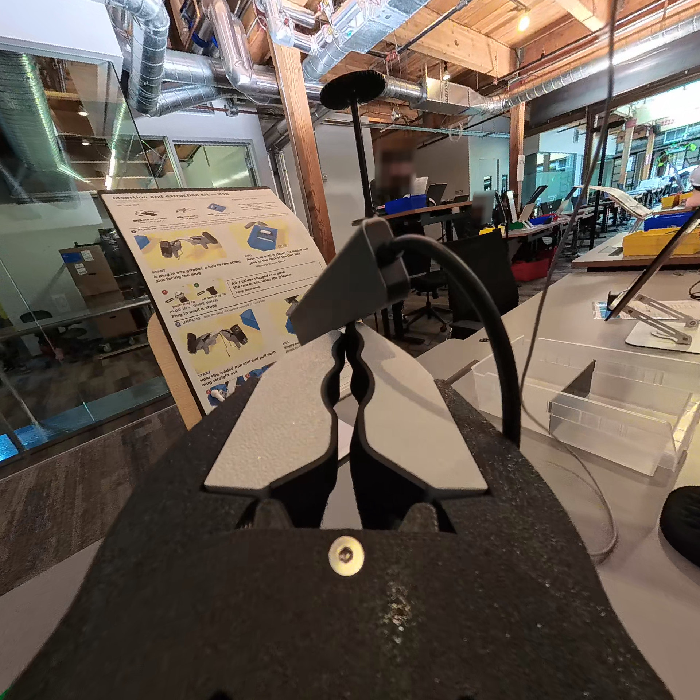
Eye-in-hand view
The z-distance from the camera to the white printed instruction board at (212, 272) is 0.4 meters.
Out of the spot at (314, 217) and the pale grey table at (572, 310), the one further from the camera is the spot at (314, 217).
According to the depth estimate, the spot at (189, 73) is 2.6 meters from the camera.
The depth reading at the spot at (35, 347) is 4.7 meters.
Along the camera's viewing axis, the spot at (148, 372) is 3.5 meters out.
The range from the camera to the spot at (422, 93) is 4.1 meters.
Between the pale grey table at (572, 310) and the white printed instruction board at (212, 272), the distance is 1.3 meters.
